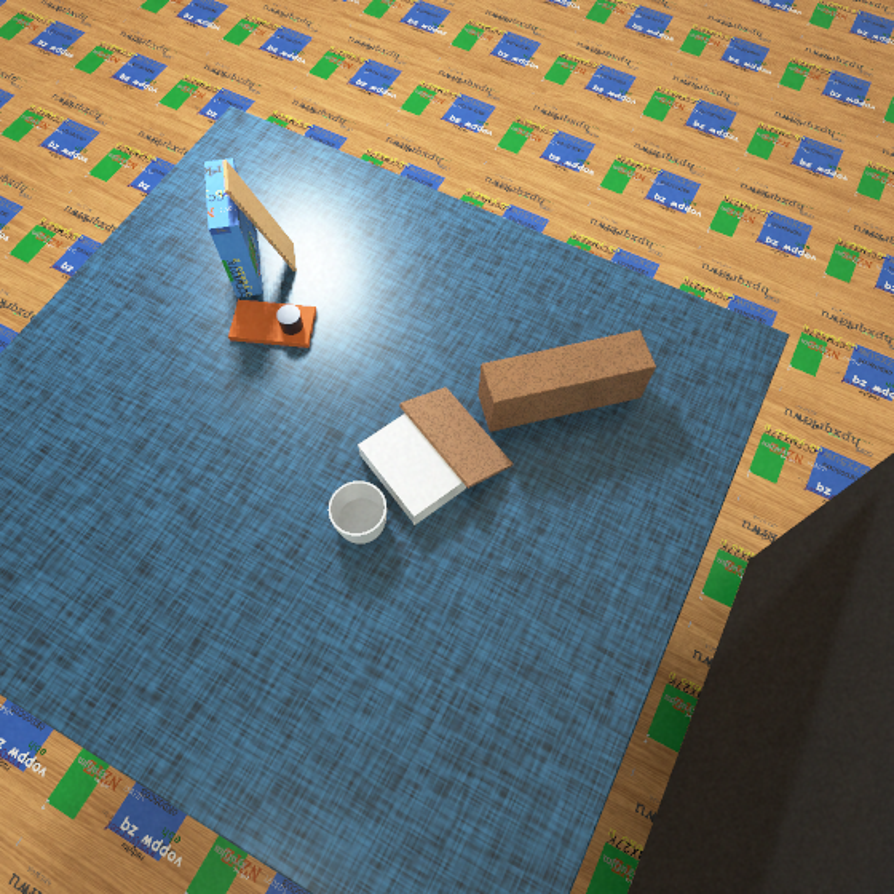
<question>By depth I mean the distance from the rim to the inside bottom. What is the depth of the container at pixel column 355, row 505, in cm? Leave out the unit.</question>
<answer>3.6</answer>
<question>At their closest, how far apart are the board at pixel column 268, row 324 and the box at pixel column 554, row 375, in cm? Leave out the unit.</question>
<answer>21.0</answer>
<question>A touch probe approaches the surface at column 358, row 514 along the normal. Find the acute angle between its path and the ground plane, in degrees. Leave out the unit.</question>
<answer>90</answer>
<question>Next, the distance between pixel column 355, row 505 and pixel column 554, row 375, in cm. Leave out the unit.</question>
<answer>25.3</answer>
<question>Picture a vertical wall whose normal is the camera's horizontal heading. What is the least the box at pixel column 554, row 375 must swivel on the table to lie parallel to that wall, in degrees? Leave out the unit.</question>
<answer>14</answer>
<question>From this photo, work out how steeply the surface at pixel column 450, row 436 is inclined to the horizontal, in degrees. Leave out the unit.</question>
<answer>26</answer>
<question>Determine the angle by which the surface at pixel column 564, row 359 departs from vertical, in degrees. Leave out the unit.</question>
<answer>90</answer>
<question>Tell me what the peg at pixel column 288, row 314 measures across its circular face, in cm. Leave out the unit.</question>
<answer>2.7</answer>
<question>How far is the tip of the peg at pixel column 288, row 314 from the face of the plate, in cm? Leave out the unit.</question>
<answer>2.3</answer>
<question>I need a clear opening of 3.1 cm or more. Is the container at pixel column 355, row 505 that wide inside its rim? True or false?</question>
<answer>true</answer>
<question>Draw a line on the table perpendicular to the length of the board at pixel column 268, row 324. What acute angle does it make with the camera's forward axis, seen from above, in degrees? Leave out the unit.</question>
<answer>6</answer>
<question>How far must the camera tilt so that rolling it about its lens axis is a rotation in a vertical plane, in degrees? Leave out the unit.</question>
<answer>65</answer>
